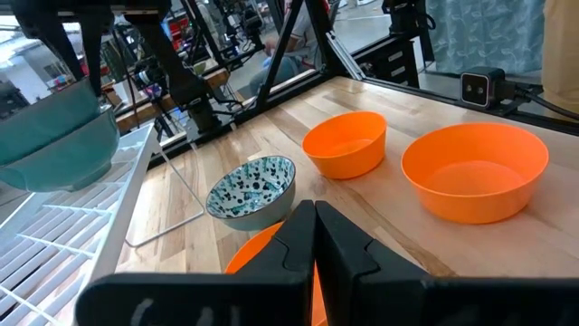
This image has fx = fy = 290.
[request] Along the approach direction, how far must the gripper still advance to reach the near-edge bowl at (x=69, y=163)?
[reply] about 147 mm
[request] How far forward, along the gripper's axis, is the orange mini bowl at (x=475, y=163) from the tips of the jaws?
[reply] about 212 mm
[request] Relative to my gripper, is the near-edge bowl at (x=69, y=163) on the left or the right?
[reply] left
